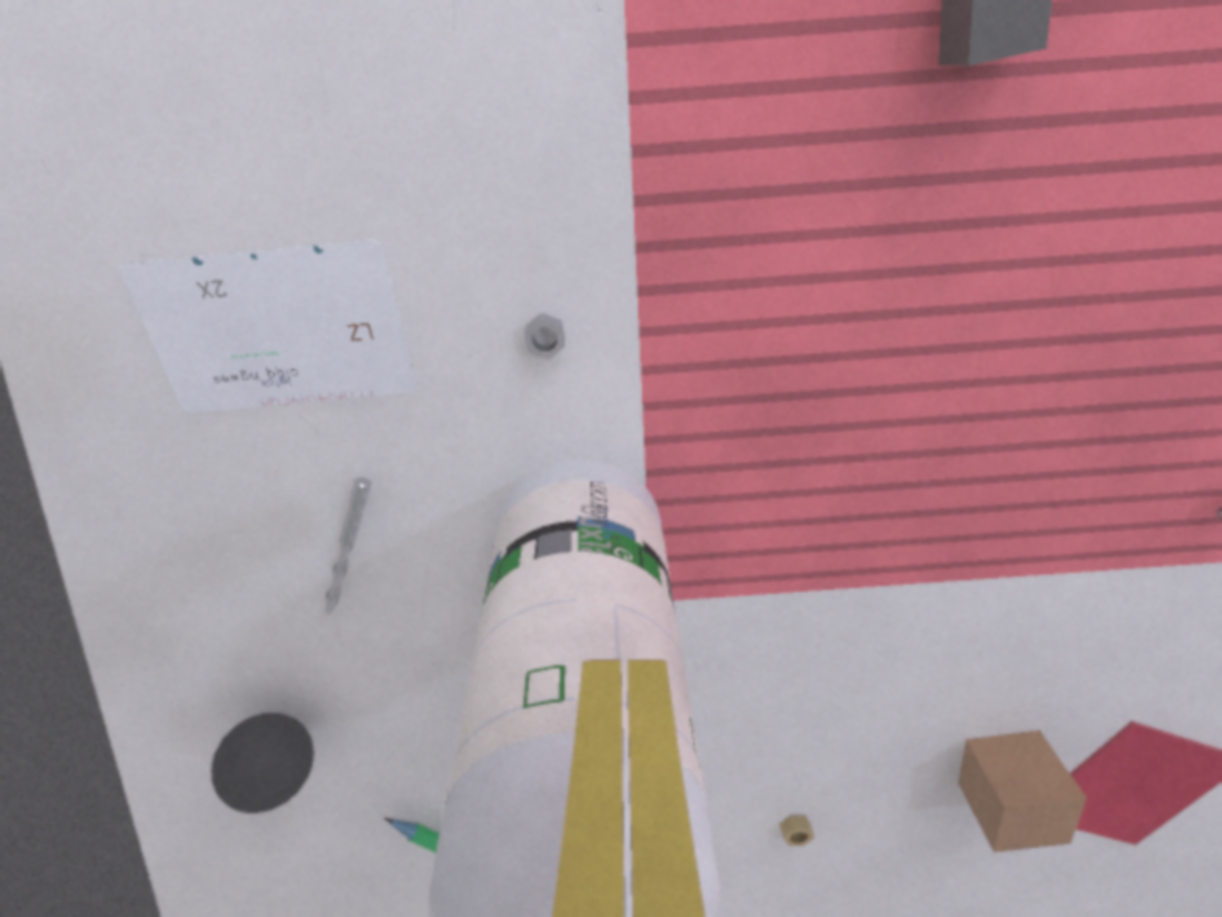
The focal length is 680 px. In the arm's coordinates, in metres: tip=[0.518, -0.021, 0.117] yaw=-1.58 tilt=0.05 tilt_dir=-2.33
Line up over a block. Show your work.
Block: pixel (991, 29)
Going straight down, the gripper lands at: (604, 358)
Gap right in the picture: about 0.105 m
Gap up in the picture: about 0.096 m
Picture right, in the arm's axes = (cos(yaw), sin(yaw)) = (cos(-1.58), sin(-1.58)) = (-0.009, -1.000)
Picture up, in the arm's axes = (-sin(yaw), cos(yaw)) = (1.000, -0.009)
Move = gap right * picture right + gap up * picture up = 0.105 * (-0.009, -1.000) + 0.096 * (1.000, -0.009) = (0.095, -0.106) m
Goal = tip + move = (0.518, -0.021) + (0.095, -0.106) = (0.613, -0.127) m
Length of the move = sqrt(0.095^2 + (-0.106)^2) = 0.142 m
Already lined up (within 0.02 m)? 0.142 >= 0.02, so no
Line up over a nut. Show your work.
Nut: pixel (545, 348)
Going straight down, the gripper lands at: (604, 358)
Gap right in the picture: about -0.020 m
Gap up in the picture: about 0.006 m
Picture right, in the arm's axes = (cos(yaw), sin(yaw)) = (cos(-1.58), sin(-1.58)) = (-0.009, -1.000)
Picture up, in the arm's axes = (-sin(yaw), cos(yaw)) = (1.000, -0.009)
Move = gap right * picture right + gap up * picture up = -0.020 * (-0.009, -1.000) + 0.006 * (1.000, -0.009) = (0.006, 0.020) m
Goal = tip + move = (0.518, -0.021) + (0.006, 0.020) = (0.524, -0.001) m
Length of the move = sqrt(0.006^2 + 0.020^2) = 0.021 m
Already lined up (within 0.02 m)? 0.021 >= 0.02, so no
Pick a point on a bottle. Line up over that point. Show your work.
Bottle: pixel (526, 682)
Going straight down, the gripper lands at: (604, 358)
Gap right in the picture: about -0.024 m
Gap up in the picture: about -0.043 m
Picture right, in the arm's axes = (cos(yaw), sin(yaw)) = (cos(-1.58), sin(-1.58)) = (-0.009, -1.000)
Picture up, in the arm's axes = (-sin(yaw), cos(yaw)) = (1.000, -0.009)
Move = gap right * picture right + gap up * picture up = -0.024 * (-0.009, -1.000) + (-0.043) * (1.000, -0.009) = (-0.043, 0.024) m
Goal = tip + move = (0.518, -0.021) + (-0.043, 0.024) = (0.475, 0.003) m
Length of the move = sqrt((-0.043)^2 + 0.024^2) = 0.049 m
Already lined up (within 0.02 m)? 0.049 >= 0.02, so no
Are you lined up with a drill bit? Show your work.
Drill bit: pixel (348, 539)
Going straight down, the gripper lands at: (604, 358)
Gap right in the picture: about -0.104 m
Gap up in the picture: about -0.071 m
Picture right, in the arm's axes = (cos(yaw), sin(yaw)) = (cos(-1.58), sin(-1.58)) = (-0.009, -1.000)
Picture up, in the arm's axes = (-sin(yaw), cos(yaw)) = (1.000, -0.009)
Move = gap right * picture right + gap up * picture up = -0.104 * (-0.009, -1.000) + (-0.071) * (1.000, -0.009) = (-0.070, 0.105) m
Goal = tip + move = (0.518, -0.021) + (-0.070, 0.105) = (0.448, 0.084) m
Length of the move = sqrt((-0.070)^2 + 0.105^2) = 0.126 m
Lined up (within 0.02 m)? 0.126 >= 0.02, so no
